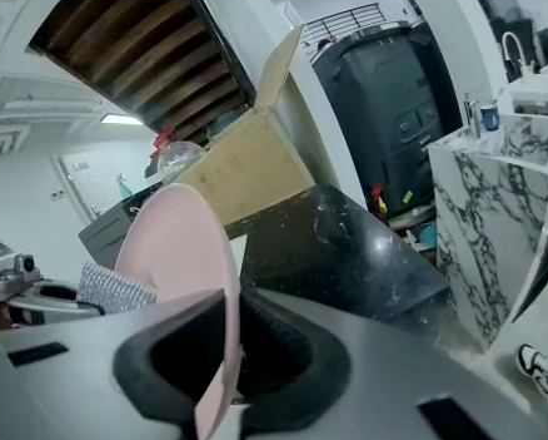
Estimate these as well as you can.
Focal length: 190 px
[request] Is it the spot at 74,183 or the spot at 110,48 that's farther from the camera?
[reply] The spot at 74,183.
[request] In this image, which is closer: the spot at 173,110 or the black counter near 339,246?
[reply] The black counter near 339,246.
[request] How distant is the black counter near 339,246 from the spot at 184,107?
[reply] Roughly 258 centimeters.
[request] What's the camera depth reading for the spot at 264,69?
[reply] Roughly 78 centimeters.
[request] At what distance from the camera does the spot at 184,107 appear?
[reply] Roughly 201 centimeters.
[request] The spot at 183,79 vs the spot at 404,226: is the first one farther from the camera? True or false?
[reply] True.
